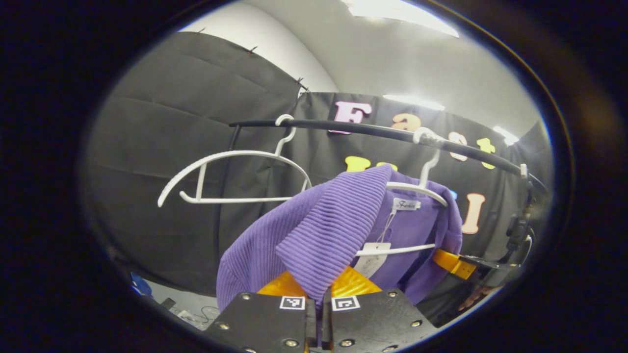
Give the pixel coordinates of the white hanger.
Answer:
(417, 189)

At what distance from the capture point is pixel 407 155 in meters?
0.975

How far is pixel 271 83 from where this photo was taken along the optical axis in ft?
3.567

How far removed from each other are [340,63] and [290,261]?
129.63 inches

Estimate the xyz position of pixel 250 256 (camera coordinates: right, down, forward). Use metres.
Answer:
(-0.061, 0.084, 0.126)

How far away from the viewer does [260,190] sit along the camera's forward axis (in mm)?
1137

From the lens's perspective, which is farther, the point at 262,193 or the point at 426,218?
the point at 262,193

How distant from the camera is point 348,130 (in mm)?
261

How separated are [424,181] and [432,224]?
0.104 meters

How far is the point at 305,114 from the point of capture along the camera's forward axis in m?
1.305

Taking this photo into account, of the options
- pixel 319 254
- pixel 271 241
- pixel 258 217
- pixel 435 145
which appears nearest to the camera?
pixel 319 254

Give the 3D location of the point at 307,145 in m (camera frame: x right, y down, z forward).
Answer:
(-0.042, -0.298, 1.187)

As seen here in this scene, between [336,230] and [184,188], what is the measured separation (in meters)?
0.936

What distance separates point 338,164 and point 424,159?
2.142ft

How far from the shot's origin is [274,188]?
117.2 cm

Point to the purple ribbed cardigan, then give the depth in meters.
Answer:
[339, 221], 0.105 meters

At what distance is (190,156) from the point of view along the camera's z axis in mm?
681

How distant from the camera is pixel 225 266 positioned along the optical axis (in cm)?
12.2

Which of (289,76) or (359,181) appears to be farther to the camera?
(289,76)
